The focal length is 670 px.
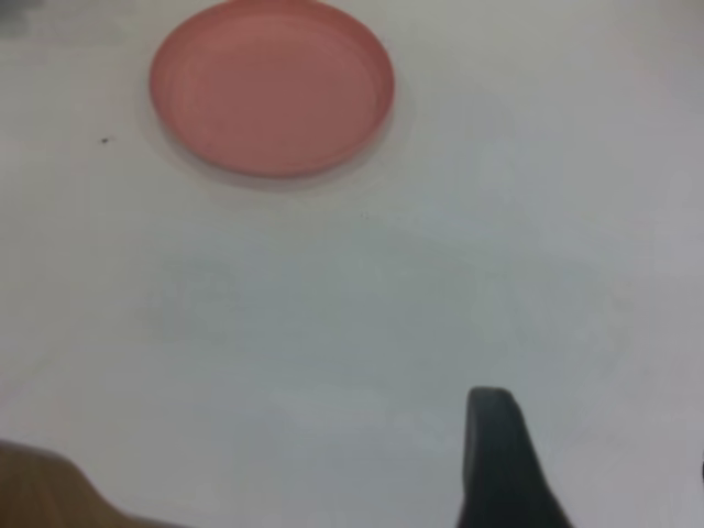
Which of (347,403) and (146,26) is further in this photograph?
(146,26)

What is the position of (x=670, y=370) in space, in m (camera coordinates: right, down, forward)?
(0.223, 0.069, 0.465)

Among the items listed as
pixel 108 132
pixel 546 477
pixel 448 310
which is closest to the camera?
pixel 546 477

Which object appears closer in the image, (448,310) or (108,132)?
(448,310)

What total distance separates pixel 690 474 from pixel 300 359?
260mm

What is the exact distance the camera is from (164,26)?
0.615 m

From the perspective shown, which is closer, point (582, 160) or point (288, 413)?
point (288, 413)

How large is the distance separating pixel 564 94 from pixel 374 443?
36.3cm

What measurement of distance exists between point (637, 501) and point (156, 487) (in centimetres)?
29.5

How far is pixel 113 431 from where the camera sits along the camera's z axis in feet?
1.388

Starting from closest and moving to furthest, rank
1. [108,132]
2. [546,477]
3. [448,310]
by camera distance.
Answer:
[546,477] < [448,310] < [108,132]

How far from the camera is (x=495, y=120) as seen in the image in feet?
1.895

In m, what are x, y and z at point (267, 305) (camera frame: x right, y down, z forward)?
(-0.055, 0.025, 0.474)

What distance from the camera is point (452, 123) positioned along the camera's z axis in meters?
0.574

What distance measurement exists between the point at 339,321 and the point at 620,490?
0.209m

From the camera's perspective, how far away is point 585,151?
56.5cm

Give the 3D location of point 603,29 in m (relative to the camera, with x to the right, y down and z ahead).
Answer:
(0.246, -0.230, 0.645)

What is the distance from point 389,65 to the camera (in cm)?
58.6

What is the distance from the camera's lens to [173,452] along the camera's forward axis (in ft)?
1.371

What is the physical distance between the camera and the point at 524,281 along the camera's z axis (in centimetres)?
49.6

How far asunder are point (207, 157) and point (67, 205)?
11.0cm

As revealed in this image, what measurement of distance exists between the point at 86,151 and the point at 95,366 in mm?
188

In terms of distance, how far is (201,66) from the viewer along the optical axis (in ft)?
1.918
